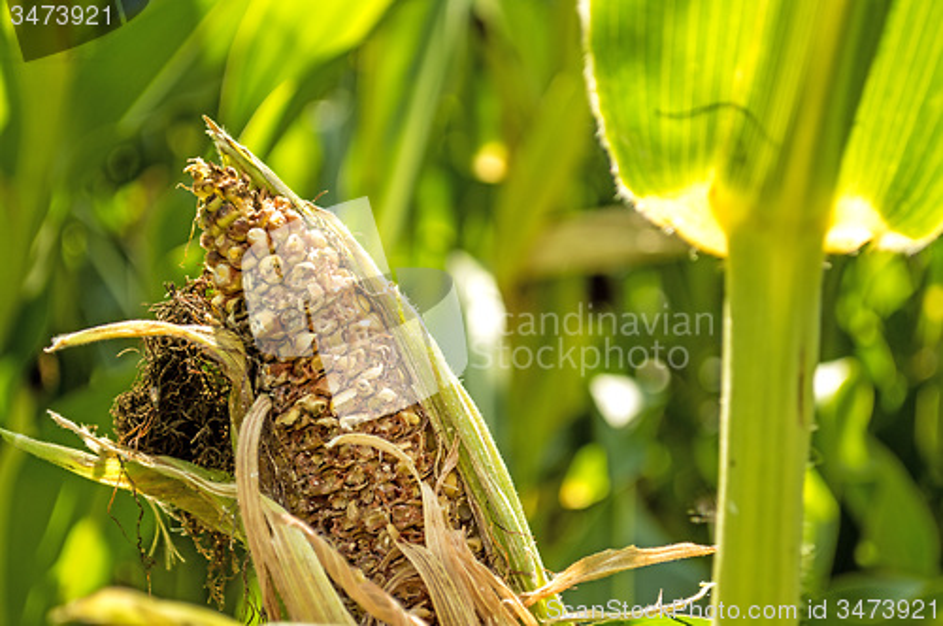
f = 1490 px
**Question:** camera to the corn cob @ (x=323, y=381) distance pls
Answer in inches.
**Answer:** 16.4

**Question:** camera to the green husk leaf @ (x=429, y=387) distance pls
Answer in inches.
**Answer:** 17.0

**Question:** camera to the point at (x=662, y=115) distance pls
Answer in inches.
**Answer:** 19.2

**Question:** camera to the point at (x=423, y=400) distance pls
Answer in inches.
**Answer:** 17.0

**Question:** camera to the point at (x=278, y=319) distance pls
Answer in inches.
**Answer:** 16.3

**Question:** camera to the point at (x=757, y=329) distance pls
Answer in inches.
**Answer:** 18.8

